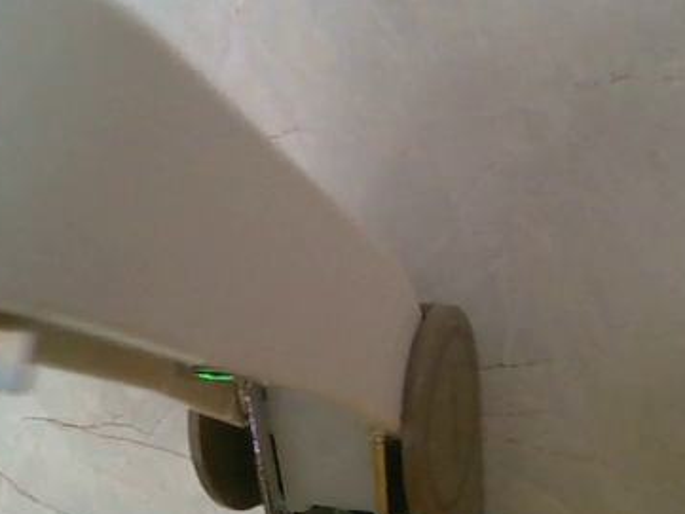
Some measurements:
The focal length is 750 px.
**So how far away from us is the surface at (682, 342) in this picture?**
~0.084 metres

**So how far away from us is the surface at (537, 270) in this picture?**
~0.089 metres

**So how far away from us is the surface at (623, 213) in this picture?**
~0.084 metres

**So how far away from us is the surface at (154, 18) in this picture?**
~0.103 metres

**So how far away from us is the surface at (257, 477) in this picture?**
~0.088 metres

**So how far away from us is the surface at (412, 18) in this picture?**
~0.089 metres

